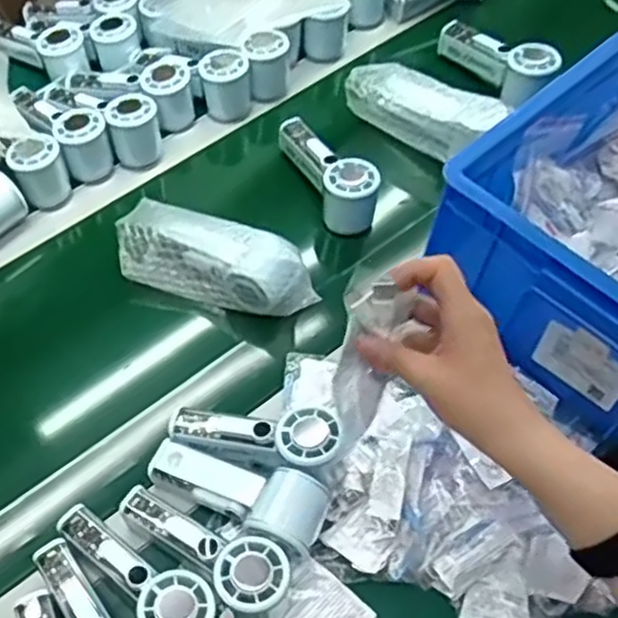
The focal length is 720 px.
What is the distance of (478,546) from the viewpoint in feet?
1.90

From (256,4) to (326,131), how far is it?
0.21m

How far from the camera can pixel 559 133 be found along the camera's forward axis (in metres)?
0.71

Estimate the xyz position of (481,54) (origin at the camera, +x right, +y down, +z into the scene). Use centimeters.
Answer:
(19.9, -29.8, 93.0)

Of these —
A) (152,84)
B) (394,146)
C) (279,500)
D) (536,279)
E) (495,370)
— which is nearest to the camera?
(495,370)

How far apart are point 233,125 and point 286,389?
36.8 centimetres

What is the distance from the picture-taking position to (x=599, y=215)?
2.384 feet

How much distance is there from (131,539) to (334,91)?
68.3cm

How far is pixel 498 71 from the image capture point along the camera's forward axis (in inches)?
36.18

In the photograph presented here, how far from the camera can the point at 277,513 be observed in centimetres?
54.7

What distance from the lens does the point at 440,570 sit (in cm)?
57.8

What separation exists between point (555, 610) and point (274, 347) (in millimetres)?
368

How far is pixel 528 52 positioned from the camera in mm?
886

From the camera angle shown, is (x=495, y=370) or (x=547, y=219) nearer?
(x=495, y=370)

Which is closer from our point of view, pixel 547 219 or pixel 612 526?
pixel 612 526

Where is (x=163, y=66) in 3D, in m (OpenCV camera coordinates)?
(-0.171, -0.275, 0.846)

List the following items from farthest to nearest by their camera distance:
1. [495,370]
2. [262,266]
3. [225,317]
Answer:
[225,317], [262,266], [495,370]

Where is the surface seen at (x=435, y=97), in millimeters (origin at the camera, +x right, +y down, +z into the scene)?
(136, -231, 857)

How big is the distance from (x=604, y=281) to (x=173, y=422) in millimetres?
361

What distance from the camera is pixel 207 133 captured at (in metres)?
0.87

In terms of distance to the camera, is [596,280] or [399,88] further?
[399,88]

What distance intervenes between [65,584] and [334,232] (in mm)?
457

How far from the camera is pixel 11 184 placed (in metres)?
0.73
